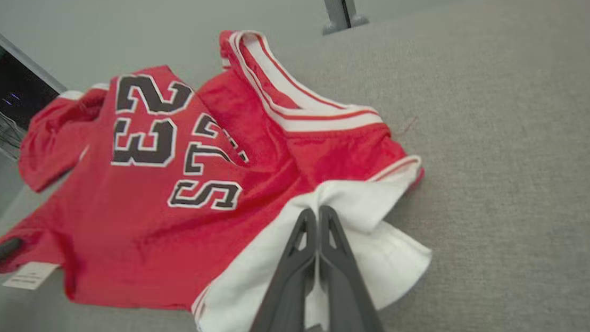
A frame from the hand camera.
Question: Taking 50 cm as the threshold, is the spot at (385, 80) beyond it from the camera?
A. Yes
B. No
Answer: B

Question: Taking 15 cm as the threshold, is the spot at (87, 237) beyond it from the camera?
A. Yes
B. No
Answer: A

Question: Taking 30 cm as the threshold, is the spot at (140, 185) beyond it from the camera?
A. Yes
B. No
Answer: B

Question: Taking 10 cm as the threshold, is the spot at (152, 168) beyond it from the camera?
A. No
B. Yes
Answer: B

